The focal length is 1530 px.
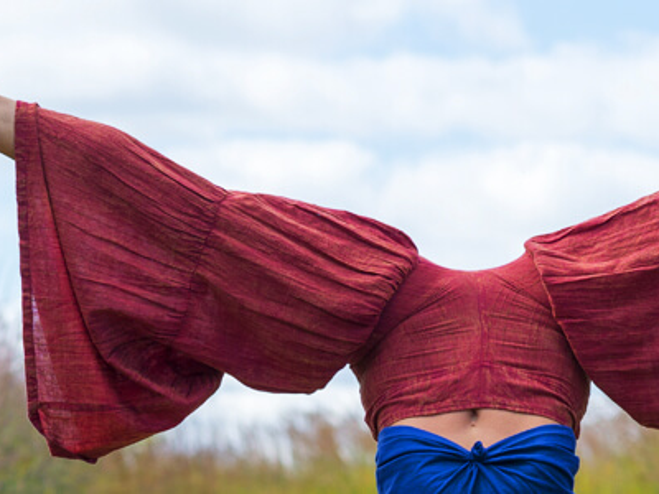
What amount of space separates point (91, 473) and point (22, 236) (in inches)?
295

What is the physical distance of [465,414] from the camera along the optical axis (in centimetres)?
293

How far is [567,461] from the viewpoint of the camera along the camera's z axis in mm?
2908

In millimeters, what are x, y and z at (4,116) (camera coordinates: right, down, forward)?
(-598, -241, 2856)

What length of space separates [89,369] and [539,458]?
89cm

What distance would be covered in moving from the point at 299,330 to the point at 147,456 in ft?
26.9

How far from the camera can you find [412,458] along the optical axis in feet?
9.46

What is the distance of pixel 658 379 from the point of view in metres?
3.03

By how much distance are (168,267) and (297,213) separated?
28 centimetres

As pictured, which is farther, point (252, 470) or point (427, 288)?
point (252, 470)

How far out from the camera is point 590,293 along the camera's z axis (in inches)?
117

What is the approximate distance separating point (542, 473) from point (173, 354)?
780 millimetres

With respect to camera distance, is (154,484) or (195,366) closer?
(195,366)

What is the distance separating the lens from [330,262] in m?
2.99

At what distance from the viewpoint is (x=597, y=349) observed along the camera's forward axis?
3.00 m

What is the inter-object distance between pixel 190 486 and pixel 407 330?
324 inches

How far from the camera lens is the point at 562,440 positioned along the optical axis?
2907 mm

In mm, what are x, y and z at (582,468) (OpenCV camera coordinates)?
(1604, 1405, 9656)

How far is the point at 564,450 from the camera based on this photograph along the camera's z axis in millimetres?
2905

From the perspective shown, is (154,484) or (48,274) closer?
(48,274)

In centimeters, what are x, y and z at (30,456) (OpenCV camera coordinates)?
(-167, 118, 866)
